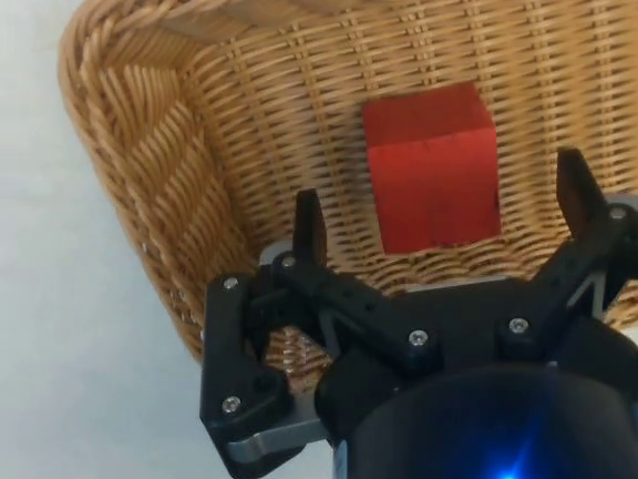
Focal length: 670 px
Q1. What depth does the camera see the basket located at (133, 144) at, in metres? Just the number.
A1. 0.263

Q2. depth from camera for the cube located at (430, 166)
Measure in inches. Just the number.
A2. 10.2

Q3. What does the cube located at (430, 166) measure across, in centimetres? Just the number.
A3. 4.8

